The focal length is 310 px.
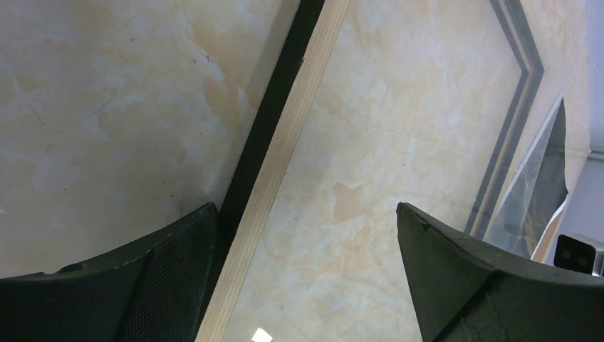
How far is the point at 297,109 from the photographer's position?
163mm

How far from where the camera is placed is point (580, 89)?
0.571 m

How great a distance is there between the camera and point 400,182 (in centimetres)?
25.3

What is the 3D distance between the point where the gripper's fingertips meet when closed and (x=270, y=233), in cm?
4.0

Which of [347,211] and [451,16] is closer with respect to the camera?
[347,211]

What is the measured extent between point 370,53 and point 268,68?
0.077m

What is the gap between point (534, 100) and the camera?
1.365ft

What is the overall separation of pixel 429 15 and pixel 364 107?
3.66 inches

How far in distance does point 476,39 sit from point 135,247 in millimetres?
313

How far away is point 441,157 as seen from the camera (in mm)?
287

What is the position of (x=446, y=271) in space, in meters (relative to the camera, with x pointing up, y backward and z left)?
(-0.031, -0.094, -0.043)

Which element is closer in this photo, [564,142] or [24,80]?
[24,80]

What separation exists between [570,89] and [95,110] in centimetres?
68.0

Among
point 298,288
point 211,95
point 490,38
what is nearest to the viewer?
point 211,95

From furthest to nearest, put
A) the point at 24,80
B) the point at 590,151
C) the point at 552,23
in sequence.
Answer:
the point at 590,151, the point at 552,23, the point at 24,80

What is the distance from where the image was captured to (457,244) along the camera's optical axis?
3.66 inches

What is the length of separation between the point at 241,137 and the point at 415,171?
0.169 meters

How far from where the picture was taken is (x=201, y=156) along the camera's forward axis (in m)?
0.142

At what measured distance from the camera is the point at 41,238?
0.111 metres

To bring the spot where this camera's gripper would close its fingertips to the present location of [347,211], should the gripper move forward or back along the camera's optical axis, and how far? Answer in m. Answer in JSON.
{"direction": "forward", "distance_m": 0.069}

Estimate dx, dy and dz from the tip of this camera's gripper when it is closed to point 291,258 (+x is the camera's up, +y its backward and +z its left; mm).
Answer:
(-36, -45, 10)

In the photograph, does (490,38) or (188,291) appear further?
(490,38)

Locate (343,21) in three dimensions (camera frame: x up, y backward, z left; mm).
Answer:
(86, -177, -21)

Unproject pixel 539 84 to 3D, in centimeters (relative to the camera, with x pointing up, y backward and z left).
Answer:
(11.8, -41.5, -31.7)

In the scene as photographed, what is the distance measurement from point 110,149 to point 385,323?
279mm

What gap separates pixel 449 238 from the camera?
0.319 ft

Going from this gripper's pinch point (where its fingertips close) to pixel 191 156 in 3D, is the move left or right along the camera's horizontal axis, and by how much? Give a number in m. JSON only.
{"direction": "left", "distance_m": 0.052}
